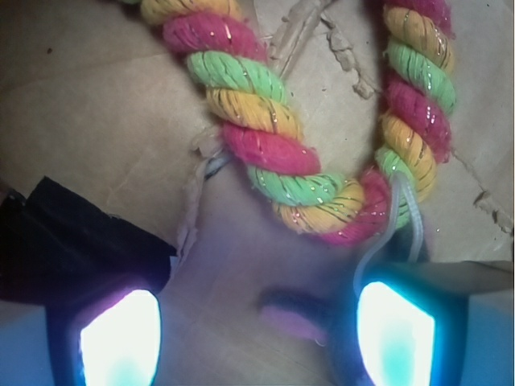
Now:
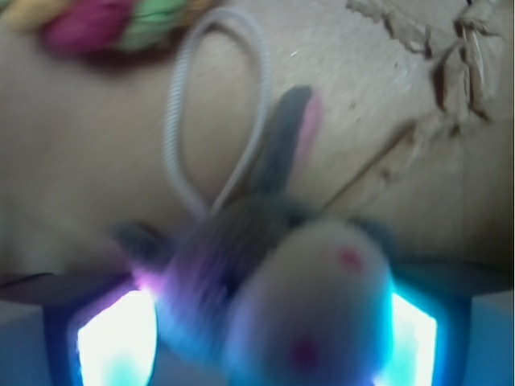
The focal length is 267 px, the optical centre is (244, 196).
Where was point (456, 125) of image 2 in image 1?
out of view
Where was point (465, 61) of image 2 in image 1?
out of view
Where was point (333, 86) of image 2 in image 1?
[459, 251]
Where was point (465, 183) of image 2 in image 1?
out of view
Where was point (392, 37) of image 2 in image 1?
[495, 223]
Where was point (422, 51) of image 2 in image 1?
[509, 232]
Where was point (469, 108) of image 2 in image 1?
out of view
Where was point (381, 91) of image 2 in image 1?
[484, 255]
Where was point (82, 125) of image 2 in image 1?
[287, 265]
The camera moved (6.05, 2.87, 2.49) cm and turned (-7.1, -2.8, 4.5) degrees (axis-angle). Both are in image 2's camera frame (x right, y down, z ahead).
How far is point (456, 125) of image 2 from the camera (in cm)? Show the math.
Match in image 1: out of view, so can't triangulate
Estimated depth ≈ 6.1 cm
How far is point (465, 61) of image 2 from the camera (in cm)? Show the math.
Match in image 1: out of view, so can't triangulate
Estimated depth ≈ 5.7 cm
